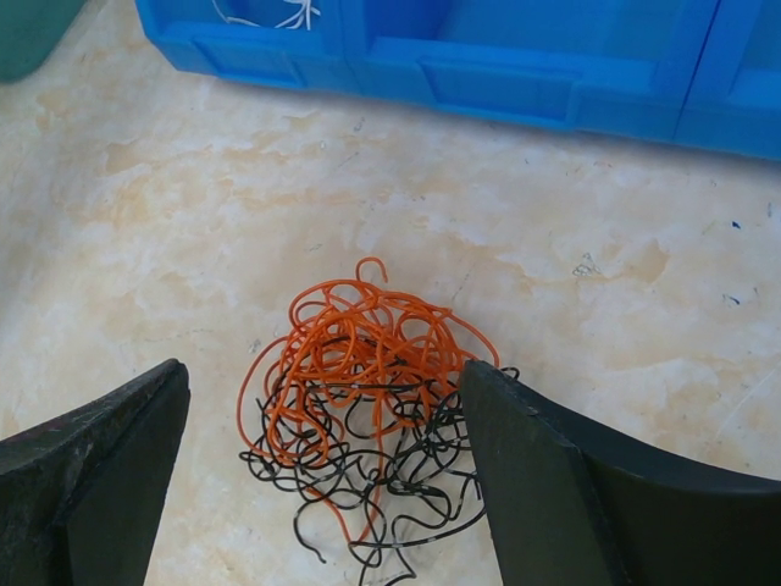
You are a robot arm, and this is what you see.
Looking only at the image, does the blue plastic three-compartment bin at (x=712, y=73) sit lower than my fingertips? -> no
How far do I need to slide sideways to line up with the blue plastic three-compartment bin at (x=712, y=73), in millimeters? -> right 137 mm
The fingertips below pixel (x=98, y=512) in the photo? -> no
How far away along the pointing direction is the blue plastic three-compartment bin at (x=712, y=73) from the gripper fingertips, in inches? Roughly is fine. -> 4 in
